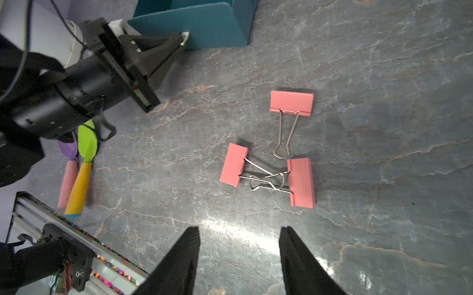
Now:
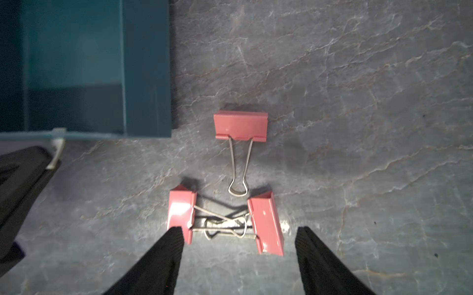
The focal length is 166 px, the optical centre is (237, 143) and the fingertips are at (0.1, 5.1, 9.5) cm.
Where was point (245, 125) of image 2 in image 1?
[294, 101]
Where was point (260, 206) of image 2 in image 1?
[297, 167]
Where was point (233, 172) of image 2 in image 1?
[278, 139]
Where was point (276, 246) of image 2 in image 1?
[308, 206]
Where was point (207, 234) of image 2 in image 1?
[250, 186]
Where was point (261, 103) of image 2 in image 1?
[310, 88]
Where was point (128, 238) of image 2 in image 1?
[191, 180]
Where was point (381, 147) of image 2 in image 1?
[424, 131]
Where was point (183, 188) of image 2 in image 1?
[238, 145]
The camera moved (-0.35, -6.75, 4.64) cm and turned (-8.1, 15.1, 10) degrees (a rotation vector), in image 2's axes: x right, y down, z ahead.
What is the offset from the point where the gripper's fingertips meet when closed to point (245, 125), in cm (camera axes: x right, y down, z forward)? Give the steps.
Match in image 1: (294, 101)
Lens distortion: small
With the camera's turn undone = (294, 101) rotated by (8.1, -15.1, -10) degrees = (240, 72)
Shift in y = 72 − 125 = -53 px
Pixels from centre = 72 − 143 = -71 px
Depth = (focal length × move down − pixels from centre × move ahead) ÷ shift = (166 × (-6.75) − (-71) × 4.64) ÷ (-53) = (-1120.5 − (-329.44)) ÷ (-53) = -791.06 ÷ (-53) = 14.9 cm
Right of the camera = (x − centre x) × depth ÷ focal length = (245 − 237) × 14.9 ÷ 166 = 0.7 cm
Down from the camera = (y − centre y) × depth ÷ focal length = (125 − 143) × 14.9 ÷ 166 = -1.6 cm
Offset = (right, down, depth) − fingertips = (0.7, -1.6, 14.9) − (0.1, 5.1, 9.5) = (0.6, -6.7, 5.4) cm
Between the fingers? no
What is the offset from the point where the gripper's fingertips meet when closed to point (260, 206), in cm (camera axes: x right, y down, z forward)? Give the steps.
Match in image 1: (297, 167)
Lens distortion: small
With the camera's turn undone = (297, 167) rotated by (8.1, -15.1, -10) degrees = (252, 136)
Shift in y = 136 − 206 = -70 px
Pixels from centre = 136 − 143 = -7 px
Depth = (focal length × move down − pixels from centre × move ahead) ÷ shift = (166 × (-6.75) − (-7) × 4.64) ÷ (-70) = (-1120.5 − (-32.48)) ÷ (-70) = -1088.02 ÷ (-70) = 15.5 cm
Right of the camera ≈ 2.1 cm
Down from the camera ≈ 5.5 cm
Offset = (right, down, depth) − fingertips = (2.1, 5.5, 15.5) − (0.1, 5.1, 9.5) = (2.0, 0.4, 6.0) cm
Between the fingers? no
